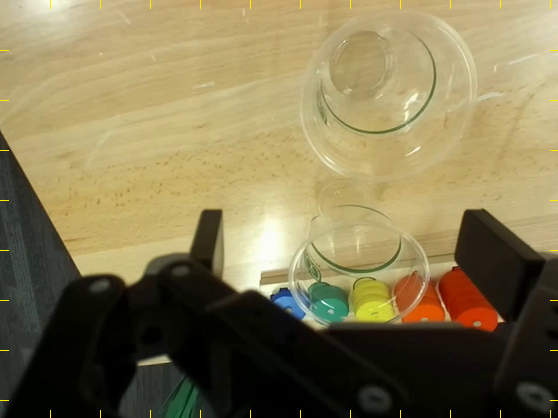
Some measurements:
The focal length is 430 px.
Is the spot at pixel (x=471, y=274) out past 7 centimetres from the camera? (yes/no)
Yes.
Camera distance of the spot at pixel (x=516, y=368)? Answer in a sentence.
I'd say 7.3 centimetres.
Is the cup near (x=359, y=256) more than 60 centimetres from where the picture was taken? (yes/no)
No.
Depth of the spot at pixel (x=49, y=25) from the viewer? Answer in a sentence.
It's about 32.9 centimetres away.
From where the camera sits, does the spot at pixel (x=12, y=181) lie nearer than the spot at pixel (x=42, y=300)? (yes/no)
Yes.
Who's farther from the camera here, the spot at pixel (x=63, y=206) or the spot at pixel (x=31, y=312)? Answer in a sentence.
It's the spot at pixel (x=31, y=312).
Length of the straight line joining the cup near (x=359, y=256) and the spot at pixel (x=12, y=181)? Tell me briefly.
About 143.5 centimetres, straight-line.
